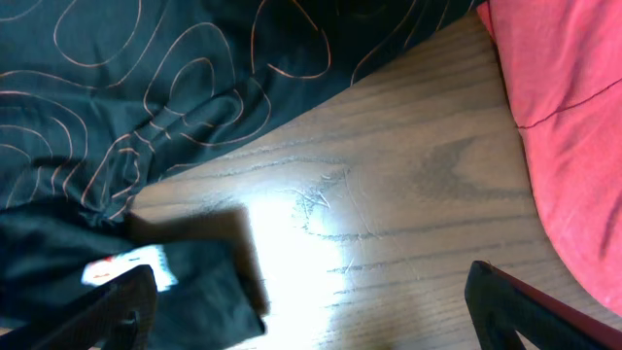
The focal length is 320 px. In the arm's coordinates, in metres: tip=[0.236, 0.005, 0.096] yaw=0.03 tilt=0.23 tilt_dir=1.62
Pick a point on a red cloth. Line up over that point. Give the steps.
Red cloth: pixel (558, 35)
Going straight down, the gripper lands at: (309, 193)
Offset right in the picture: about 0.133 m
Offset up in the picture: about 0.092 m
Picture right, in the arm's axes = (cos(yaw), sin(yaw)) = (cos(0.03), sin(0.03)) = (1.000, 0.030)
Picture up, in the arm's axes = (-sin(yaw), cos(yaw)) = (-0.030, 1.000)
Move = offset right * picture right + offset up * picture up = 0.133 * (1.000, 0.030) + 0.092 * (-0.030, 1.000) = (0.130, 0.096) m
Goal = tip + move = (0.236, 0.005) + (0.130, 0.096) = (0.366, 0.101) m
Length of the move = sqrt(0.130^2 + 0.096^2) = 0.162 m
Lined up before the move (within 0.02 m)? 0.162 >= 0.02, so no
